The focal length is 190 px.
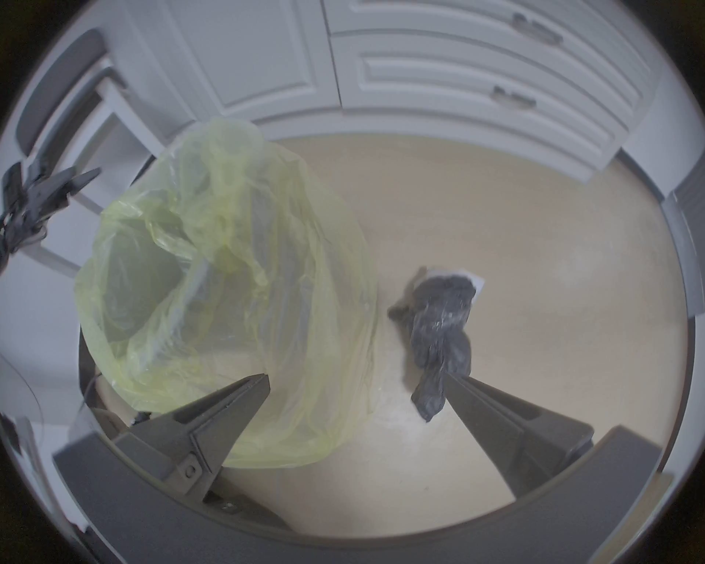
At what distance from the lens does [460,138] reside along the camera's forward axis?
38.5 centimetres

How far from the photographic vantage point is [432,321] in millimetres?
212

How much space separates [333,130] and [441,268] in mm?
466

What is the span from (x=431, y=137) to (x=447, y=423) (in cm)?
62.7

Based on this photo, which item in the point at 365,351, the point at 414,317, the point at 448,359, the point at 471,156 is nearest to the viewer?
the point at 448,359

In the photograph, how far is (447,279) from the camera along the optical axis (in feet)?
0.749

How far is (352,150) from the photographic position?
421 millimetres

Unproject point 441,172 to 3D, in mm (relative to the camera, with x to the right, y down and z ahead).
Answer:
(200, -245, 368)

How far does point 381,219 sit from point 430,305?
7.71 inches

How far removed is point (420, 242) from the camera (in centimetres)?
32.1

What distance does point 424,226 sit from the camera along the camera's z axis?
13.00 inches

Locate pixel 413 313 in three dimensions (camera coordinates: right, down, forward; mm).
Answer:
(81, 41, 243)

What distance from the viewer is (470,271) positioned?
0.960 ft

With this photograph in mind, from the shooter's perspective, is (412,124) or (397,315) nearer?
(397,315)

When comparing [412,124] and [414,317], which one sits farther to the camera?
[412,124]

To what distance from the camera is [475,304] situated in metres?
0.275

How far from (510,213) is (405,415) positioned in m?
0.432

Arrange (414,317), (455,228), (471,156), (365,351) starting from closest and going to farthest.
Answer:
(414,317) < (365,351) < (455,228) < (471,156)

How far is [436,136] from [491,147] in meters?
0.159

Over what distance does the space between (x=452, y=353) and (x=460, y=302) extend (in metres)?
0.062

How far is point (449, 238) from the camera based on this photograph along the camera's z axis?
316 millimetres

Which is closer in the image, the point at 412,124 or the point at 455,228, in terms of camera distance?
the point at 455,228

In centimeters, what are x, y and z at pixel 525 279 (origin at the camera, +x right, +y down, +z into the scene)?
(31.7, -0.4, 27.4)
